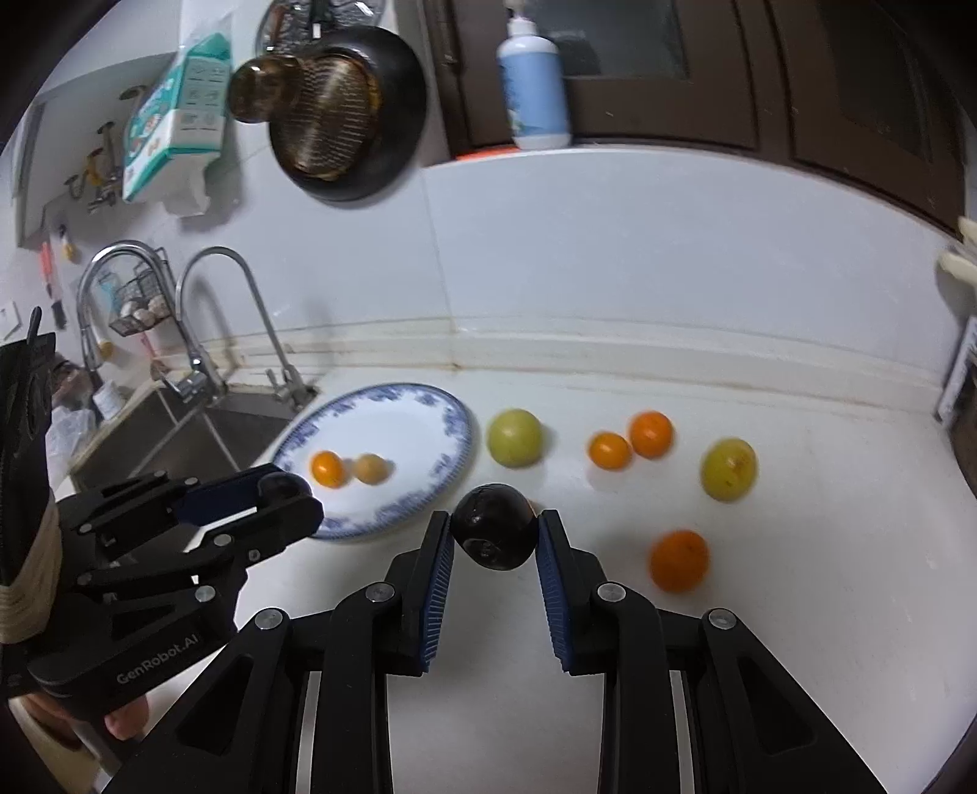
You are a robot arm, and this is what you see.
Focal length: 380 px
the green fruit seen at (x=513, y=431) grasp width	4.6cm.
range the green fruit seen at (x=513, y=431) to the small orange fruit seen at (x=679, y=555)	15.9cm.
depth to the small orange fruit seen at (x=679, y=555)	19.7cm.
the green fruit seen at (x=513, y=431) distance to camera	30.2cm.
